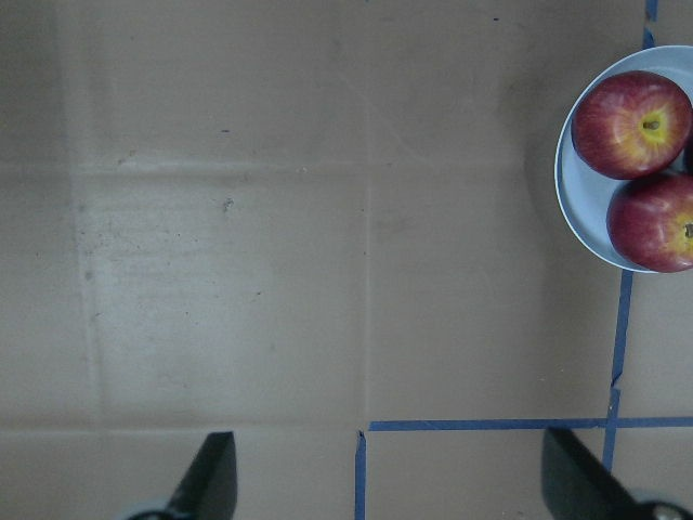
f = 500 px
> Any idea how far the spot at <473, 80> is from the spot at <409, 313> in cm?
It comes to 20.6 centimetres.
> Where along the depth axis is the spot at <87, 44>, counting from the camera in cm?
Around 41.0 centimetres.
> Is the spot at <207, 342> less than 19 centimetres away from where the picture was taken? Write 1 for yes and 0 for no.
0
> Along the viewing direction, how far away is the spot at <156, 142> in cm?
Looks like 42.5 centimetres.
